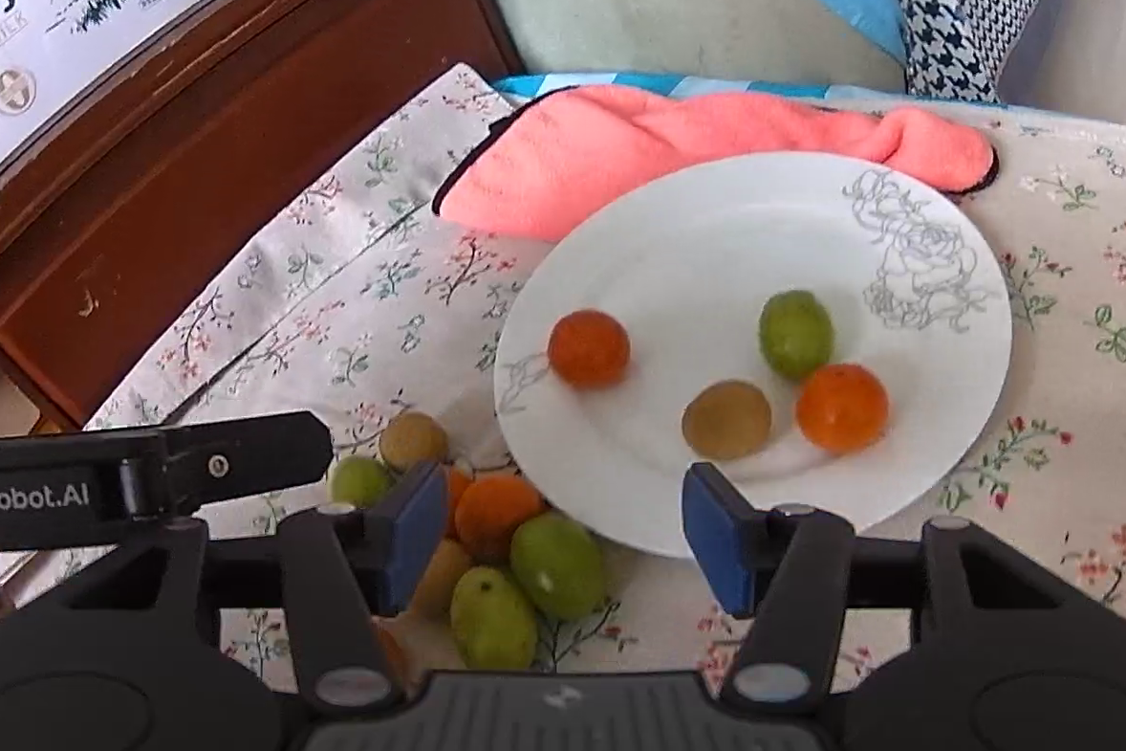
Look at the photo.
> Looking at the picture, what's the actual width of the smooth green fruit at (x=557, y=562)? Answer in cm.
2.7 cm
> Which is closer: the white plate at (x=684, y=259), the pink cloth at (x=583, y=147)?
The white plate
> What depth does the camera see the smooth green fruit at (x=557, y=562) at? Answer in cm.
21.2 cm
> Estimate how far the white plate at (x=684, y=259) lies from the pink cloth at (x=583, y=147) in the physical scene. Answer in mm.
102 mm
